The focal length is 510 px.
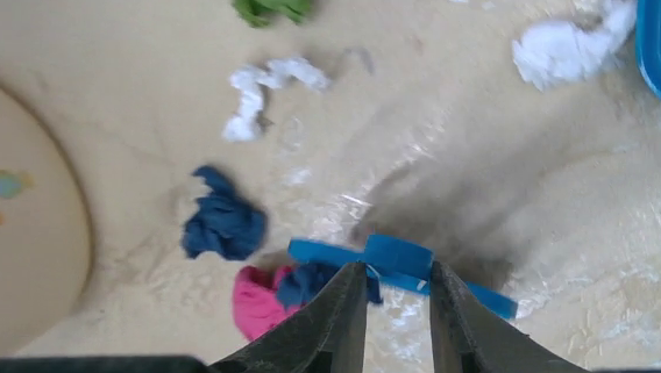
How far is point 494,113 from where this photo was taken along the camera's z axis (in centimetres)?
23.0

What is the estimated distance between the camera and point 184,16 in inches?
11.74

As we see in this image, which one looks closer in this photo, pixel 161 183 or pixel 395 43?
pixel 395 43

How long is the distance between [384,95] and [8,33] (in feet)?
0.880

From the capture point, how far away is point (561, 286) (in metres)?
0.235

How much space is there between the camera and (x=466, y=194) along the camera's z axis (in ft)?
0.810

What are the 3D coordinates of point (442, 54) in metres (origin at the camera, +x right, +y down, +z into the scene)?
(0.053, -0.062, 0.234)

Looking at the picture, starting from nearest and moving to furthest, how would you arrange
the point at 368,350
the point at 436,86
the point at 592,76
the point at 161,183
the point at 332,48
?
the point at 592,76, the point at 436,86, the point at 332,48, the point at 368,350, the point at 161,183

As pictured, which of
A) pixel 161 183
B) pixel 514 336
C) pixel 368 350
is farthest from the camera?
pixel 161 183

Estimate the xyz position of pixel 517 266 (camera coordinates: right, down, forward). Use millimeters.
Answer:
(94, 40, 244)

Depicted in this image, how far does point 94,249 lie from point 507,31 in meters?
0.323

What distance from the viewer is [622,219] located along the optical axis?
214 millimetres

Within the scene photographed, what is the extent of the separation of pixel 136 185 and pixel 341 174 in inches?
6.01

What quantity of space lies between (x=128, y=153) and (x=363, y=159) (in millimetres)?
167

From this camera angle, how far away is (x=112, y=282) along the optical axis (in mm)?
395

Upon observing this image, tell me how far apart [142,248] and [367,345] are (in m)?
0.173

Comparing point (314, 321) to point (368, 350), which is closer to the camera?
point (314, 321)

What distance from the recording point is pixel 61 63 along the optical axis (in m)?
0.354

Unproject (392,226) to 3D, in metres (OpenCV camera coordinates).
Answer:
(0.034, 0.021, 0.271)

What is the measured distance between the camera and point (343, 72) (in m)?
0.261

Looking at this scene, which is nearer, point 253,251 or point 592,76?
point 592,76

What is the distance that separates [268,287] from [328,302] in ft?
0.610

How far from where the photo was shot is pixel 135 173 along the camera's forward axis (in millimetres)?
351
